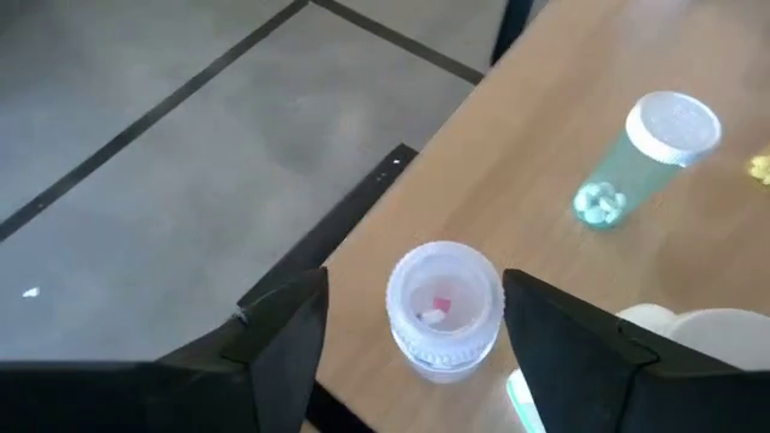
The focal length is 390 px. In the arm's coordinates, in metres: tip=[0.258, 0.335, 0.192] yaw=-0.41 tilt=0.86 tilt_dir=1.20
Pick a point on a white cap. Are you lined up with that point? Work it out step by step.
White cap: pixel (671, 124)
Spot straight below the gripper: (420, 333)
Offset right in the picture ≈ 0.084 m
Offset up in the picture ≈ 0.053 m
Picture right, in the arm's axes = (cos(yaw), sin(yaw)) = (cos(-0.41), sin(-0.41)) = (0.917, -0.399)
Picture up, in the arm's axes = (-sin(yaw), cos(yaw)) = (0.399, 0.917)
Move = offset right × picture right + offset up × picture up = 0.084 × (0.917, -0.399) + 0.053 × (0.399, 0.917) = (0.098, 0.015) m
Goal = tip + move = (0.258, 0.335) + (0.098, 0.015) = (0.356, 0.350) m
Distance to move = √(0.098² + 0.015²) = 0.099 m
Lined up (within 0.02 m)? 0.099 ≥ 0.02, so no
